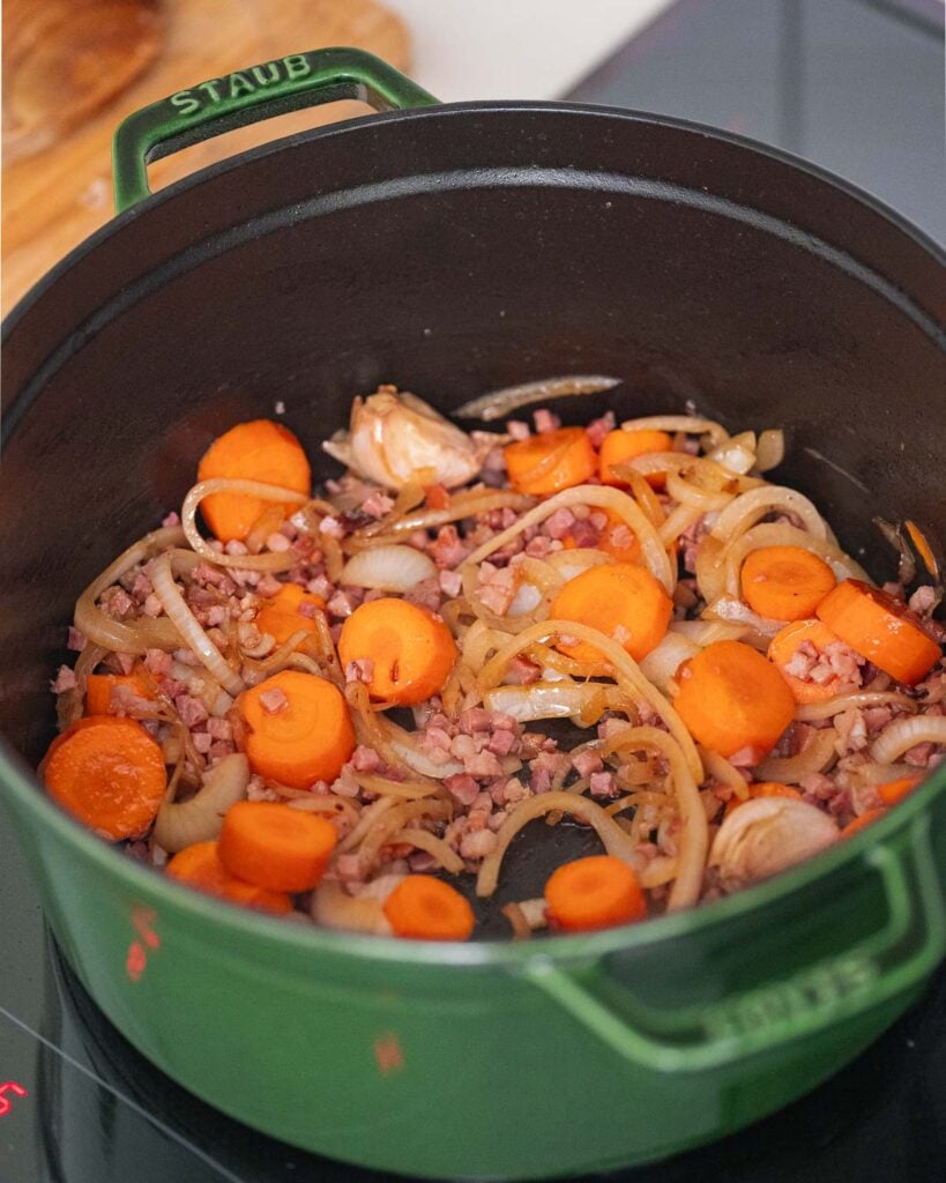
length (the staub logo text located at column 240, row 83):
38 mm
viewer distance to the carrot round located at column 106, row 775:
591 mm
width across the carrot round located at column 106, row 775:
33 mm
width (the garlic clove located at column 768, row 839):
19 mm
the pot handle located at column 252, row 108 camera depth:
599 mm
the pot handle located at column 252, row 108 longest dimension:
78 mm
